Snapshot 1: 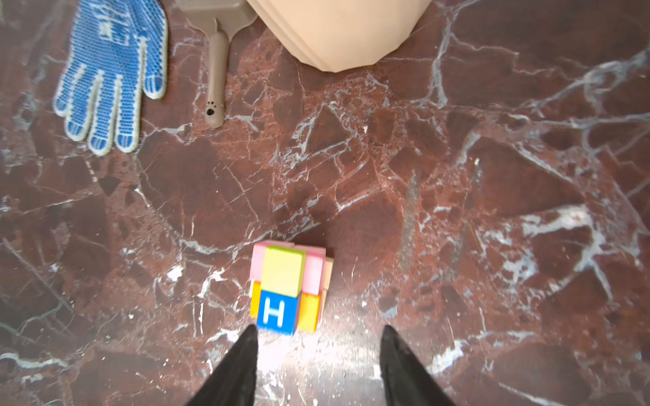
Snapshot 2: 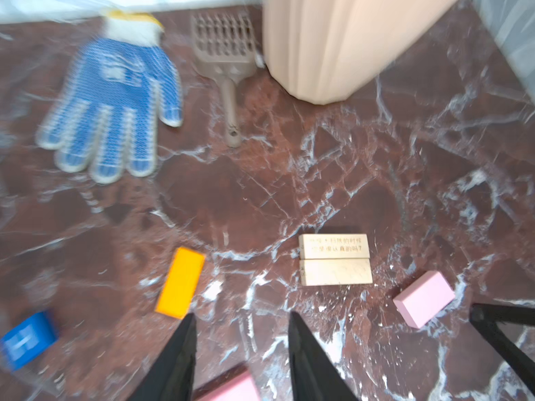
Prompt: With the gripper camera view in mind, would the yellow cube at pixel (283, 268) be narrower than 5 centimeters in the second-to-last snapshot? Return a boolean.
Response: True

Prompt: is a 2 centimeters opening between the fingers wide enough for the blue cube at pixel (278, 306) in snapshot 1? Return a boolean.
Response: False

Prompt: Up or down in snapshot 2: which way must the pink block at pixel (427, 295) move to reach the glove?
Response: Up

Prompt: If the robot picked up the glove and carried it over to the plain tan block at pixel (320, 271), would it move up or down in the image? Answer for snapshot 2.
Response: Down

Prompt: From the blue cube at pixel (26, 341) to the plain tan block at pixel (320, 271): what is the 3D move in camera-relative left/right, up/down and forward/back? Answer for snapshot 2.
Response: Right: 27.1 centimeters, up: 4.3 centimeters, forward: 4.6 centimeters

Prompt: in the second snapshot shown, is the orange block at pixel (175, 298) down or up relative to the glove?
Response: Down

